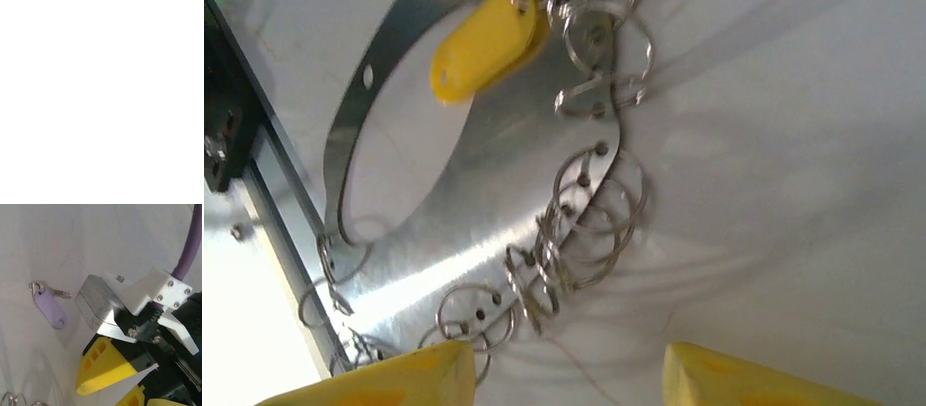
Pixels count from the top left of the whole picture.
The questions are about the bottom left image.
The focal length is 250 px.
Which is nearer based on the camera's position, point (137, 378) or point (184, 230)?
point (137, 378)

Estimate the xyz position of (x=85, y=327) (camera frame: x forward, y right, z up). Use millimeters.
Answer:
(293, -19, -26)

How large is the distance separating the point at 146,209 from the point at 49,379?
39.4 centimetres

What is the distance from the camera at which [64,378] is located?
25.0cm

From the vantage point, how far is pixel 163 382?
17.7cm

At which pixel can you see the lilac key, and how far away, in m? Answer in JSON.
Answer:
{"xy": [50, 307], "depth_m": 0.269}

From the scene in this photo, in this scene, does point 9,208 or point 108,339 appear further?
point 9,208

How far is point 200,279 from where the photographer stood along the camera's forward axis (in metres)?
0.55

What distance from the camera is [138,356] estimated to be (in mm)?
222

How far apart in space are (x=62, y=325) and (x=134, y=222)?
0.27 meters

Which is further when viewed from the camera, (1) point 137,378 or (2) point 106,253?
(2) point 106,253

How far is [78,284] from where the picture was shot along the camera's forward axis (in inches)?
12.33

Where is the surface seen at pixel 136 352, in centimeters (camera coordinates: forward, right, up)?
(22.3, 3.0, -4.1)

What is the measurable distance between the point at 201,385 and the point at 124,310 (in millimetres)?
71

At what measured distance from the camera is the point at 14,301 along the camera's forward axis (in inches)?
9.55

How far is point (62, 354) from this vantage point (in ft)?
0.85

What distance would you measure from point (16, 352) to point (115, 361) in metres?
0.09

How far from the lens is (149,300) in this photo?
14.4cm
